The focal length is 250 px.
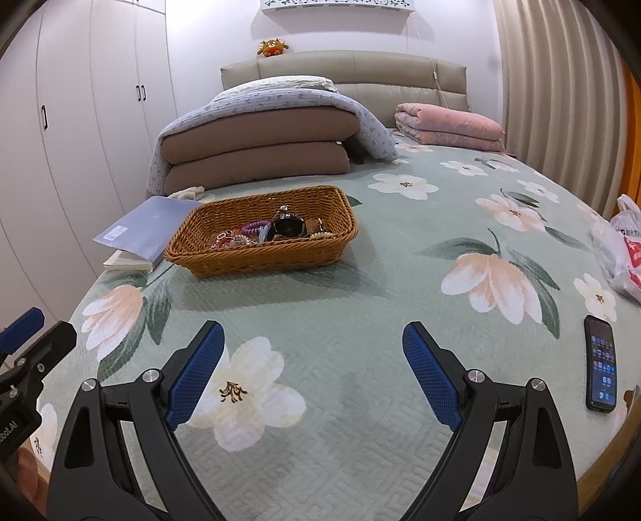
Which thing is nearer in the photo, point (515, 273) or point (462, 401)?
point (462, 401)

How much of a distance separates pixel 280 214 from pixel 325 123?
455mm

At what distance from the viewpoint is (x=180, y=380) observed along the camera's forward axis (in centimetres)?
7.0

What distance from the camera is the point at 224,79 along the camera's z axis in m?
1.415

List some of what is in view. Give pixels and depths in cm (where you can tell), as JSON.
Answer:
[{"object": "phone", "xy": [601, 362]}, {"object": "brown wicker basket", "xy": [192, 232], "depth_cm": 40.9}, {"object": "plastic bag", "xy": [623, 244]}, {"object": "black watch", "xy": [287, 228], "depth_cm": 39.0}, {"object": "purple coiled hair tie", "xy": [252, 228]}, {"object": "book", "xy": [140, 228], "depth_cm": 45.2}]

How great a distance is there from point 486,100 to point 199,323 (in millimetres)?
2589

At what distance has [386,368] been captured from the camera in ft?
0.743

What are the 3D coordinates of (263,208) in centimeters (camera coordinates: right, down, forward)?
(-9.4, -9.4, 46.5)

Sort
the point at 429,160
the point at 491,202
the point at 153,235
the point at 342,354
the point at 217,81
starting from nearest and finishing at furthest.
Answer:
the point at 342,354
the point at 153,235
the point at 491,202
the point at 429,160
the point at 217,81

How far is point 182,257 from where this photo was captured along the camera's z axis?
0.314m

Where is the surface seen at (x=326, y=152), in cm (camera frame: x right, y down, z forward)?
(4.4, -31.8, 70.8)

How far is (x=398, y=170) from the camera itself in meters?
0.742

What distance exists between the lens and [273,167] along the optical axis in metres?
0.713

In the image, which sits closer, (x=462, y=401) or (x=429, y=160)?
(x=462, y=401)

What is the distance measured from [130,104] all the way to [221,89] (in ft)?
2.554

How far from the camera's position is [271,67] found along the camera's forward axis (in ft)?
4.480

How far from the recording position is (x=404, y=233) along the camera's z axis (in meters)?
0.426

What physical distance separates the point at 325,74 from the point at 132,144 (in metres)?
1.407
